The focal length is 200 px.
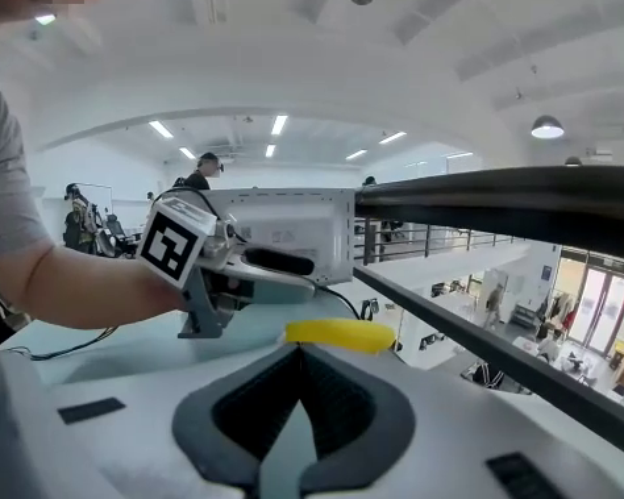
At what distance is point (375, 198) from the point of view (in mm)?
404

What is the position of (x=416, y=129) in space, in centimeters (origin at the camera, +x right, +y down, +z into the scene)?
(167.6, -187.9, 264.0)

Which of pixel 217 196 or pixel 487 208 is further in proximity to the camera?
pixel 217 196

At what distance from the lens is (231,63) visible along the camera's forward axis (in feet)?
5.348

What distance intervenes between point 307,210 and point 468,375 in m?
3.898

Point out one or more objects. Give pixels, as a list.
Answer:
- corn cob (337, 335)

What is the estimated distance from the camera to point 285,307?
1.372 feet

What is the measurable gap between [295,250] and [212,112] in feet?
7.617

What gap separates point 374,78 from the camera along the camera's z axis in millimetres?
2156

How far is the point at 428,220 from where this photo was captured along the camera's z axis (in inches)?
11.39

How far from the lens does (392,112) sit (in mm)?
2350

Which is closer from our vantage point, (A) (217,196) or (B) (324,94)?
(A) (217,196)

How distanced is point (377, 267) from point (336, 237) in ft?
8.682

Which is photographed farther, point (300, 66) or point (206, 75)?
point (300, 66)

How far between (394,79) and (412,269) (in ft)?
9.757

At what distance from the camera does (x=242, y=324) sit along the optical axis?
0.352m

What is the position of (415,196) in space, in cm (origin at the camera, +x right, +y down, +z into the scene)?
(16.9, -8.5, 29.8)

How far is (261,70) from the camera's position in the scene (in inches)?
68.82
